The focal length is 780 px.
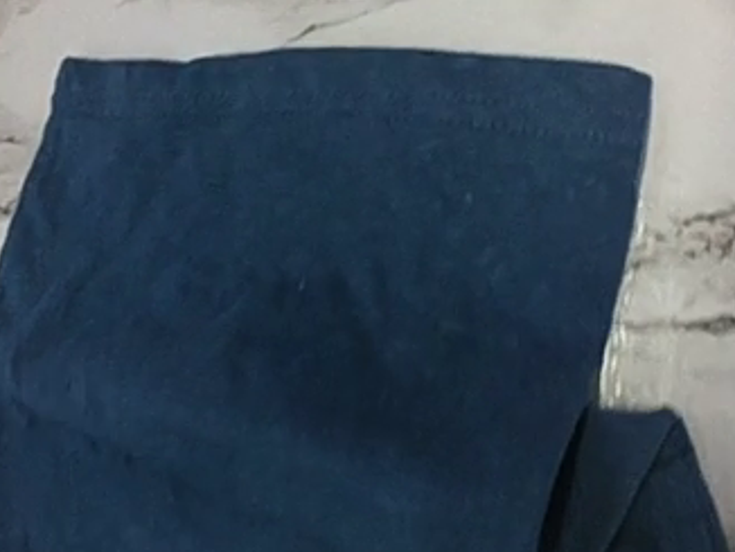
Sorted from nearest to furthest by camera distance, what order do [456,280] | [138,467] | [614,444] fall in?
1. [614,444]
2. [456,280]
3. [138,467]

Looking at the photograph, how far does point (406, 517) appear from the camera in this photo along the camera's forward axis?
177 mm

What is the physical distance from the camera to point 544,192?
0.584ft

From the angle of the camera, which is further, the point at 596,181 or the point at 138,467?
the point at 138,467

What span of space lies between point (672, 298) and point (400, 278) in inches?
2.56

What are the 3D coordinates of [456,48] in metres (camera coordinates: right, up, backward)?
(0.022, 0.058, -0.191)

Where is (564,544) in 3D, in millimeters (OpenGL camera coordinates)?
(44, -60, -164)

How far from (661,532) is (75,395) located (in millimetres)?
166

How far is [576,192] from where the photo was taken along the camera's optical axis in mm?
175

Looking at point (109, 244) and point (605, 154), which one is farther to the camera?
point (109, 244)

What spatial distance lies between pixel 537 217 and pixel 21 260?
16.3 centimetres

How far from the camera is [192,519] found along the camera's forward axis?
0.662ft

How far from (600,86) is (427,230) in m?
0.06

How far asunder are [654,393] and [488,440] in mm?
40

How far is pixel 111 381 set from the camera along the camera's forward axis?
0.706 ft

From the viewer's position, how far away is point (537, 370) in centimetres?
17.3

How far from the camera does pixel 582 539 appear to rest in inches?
6.40

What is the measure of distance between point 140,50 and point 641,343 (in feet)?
0.56

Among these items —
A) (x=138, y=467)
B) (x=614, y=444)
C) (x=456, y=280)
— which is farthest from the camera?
(x=138, y=467)

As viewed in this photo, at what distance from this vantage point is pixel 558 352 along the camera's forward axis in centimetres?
17.3

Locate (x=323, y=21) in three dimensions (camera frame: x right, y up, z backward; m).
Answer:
(-0.012, 0.070, -0.207)

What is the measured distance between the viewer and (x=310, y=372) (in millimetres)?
194

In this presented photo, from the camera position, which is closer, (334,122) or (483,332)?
(483,332)
